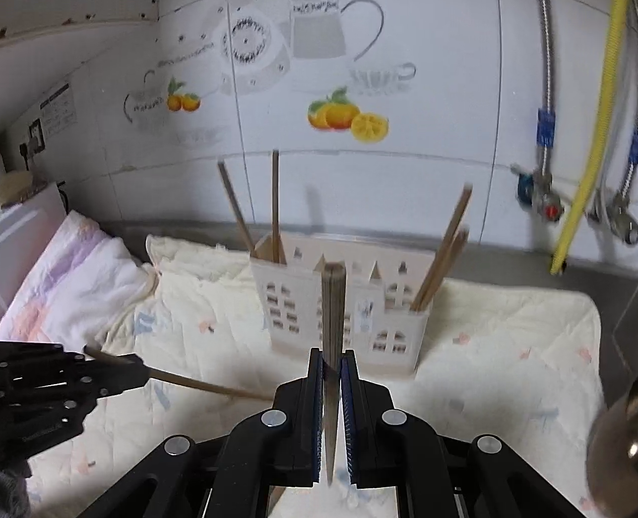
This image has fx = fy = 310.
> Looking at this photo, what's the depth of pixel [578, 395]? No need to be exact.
27 cm
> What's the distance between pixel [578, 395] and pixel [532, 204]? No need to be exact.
26 cm
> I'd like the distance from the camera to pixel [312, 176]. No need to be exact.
41 cm
